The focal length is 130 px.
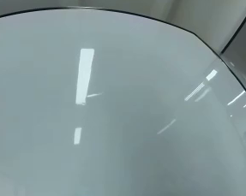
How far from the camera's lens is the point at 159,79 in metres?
0.23

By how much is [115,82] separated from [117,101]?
0.115ft

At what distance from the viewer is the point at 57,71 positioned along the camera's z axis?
0.18 m

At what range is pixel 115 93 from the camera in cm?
17.8

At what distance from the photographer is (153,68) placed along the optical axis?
0.25 metres

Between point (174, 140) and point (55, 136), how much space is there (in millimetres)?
139

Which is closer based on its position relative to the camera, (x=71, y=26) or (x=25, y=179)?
(x=25, y=179)

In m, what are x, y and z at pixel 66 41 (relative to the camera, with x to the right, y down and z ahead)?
(-0.102, -0.115, 0.242)

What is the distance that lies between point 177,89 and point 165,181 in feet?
0.51

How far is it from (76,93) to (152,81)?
12.4cm

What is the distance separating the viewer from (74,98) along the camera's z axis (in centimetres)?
15.2

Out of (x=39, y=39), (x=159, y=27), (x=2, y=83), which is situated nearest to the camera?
(x=2, y=83)

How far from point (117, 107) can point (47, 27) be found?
27.2 cm

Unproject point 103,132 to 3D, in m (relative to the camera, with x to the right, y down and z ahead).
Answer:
(-0.020, 0.035, 0.133)

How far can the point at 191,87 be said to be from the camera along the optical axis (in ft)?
0.84

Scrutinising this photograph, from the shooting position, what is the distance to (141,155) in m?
0.13

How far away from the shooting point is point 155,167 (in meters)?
0.12

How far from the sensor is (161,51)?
320 millimetres

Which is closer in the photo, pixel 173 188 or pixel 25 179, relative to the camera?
pixel 25 179

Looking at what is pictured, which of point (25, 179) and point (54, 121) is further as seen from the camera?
point (54, 121)

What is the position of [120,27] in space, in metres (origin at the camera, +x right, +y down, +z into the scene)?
(0.000, -0.191, 0.361)

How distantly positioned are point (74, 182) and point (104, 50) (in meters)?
0.22

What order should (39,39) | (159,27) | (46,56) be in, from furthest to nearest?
(159,27)
(39,39)
(46,56)
